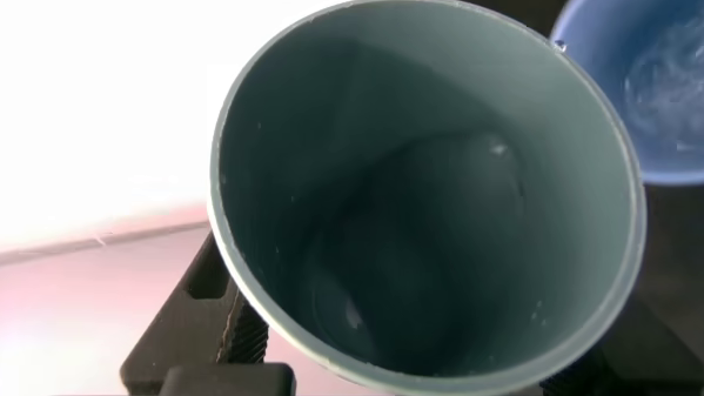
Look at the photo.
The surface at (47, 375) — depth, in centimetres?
It's about 41.8 cm away.
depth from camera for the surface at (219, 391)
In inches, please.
The camera is 2.4 in from the surface at (219, 391).
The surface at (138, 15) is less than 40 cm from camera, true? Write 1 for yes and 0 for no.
1
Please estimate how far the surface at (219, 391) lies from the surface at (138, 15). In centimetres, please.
That's roughly 34.0 cm.
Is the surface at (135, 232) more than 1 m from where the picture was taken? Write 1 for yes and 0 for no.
0
